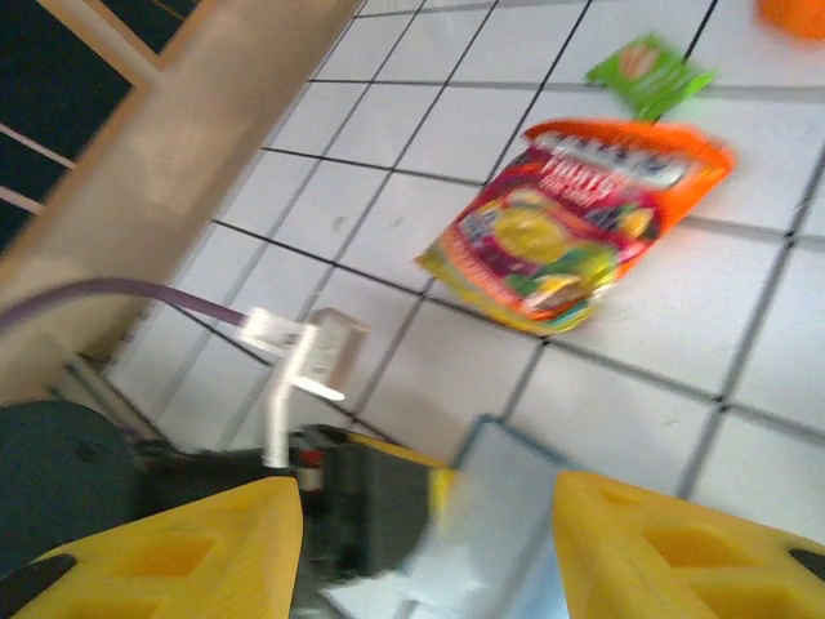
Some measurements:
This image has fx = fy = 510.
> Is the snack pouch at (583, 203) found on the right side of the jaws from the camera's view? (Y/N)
Y.
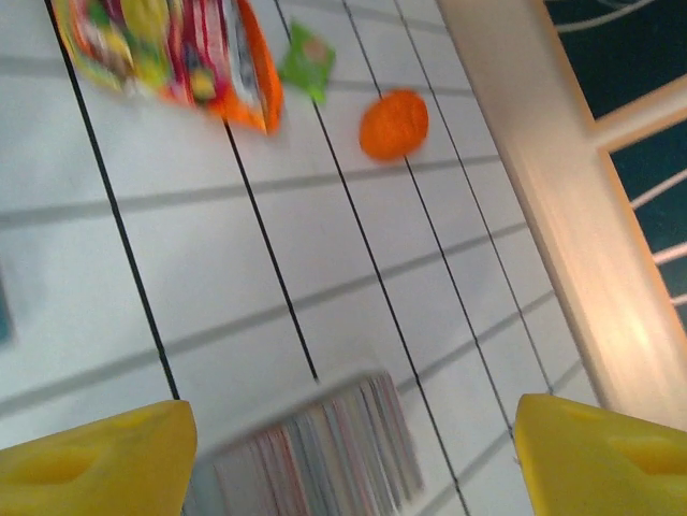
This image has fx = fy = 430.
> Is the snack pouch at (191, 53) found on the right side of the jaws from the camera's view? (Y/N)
N.
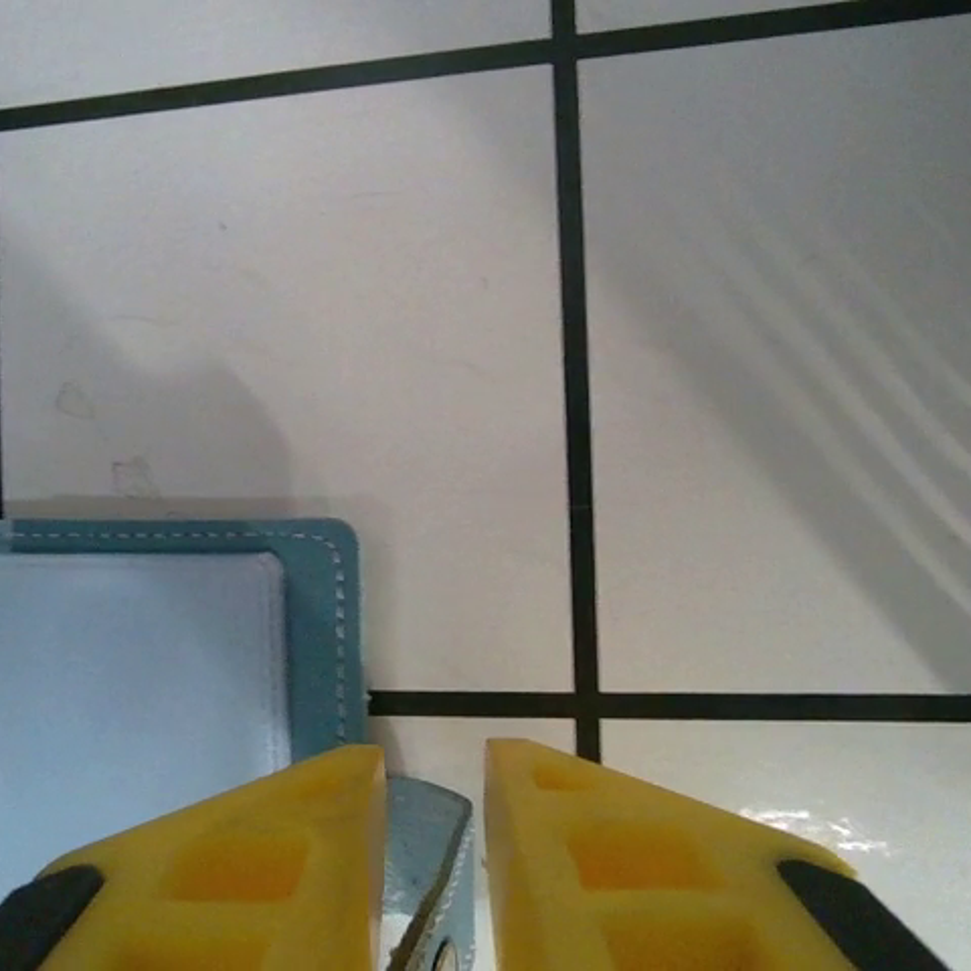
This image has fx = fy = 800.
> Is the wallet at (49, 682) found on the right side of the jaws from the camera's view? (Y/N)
N.
